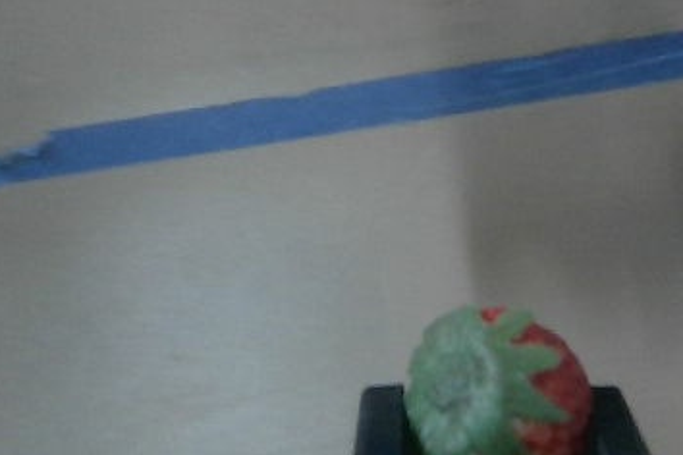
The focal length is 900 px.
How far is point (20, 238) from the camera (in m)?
0.195
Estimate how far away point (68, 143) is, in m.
0.193
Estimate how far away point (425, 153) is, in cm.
19.0
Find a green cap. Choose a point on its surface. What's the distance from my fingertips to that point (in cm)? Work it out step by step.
Where the fingertips would meet: pixel (491, 442), depth ≈ 16.0 cm
Green cap: pixel (494, 411), depth ≈ 13.6 cm
Forward = object depth - fingertip depth = 13.6 - 16.0 = -2.4 cm
Right of the fingertips ≈ -0.1 cm
Down from the fingertips ≈ -1.4 cm
Distance = √(forward² + right² + down²) = √((-2.4)² + (-0.1)² + (-1.4)²) = 2.8 cm
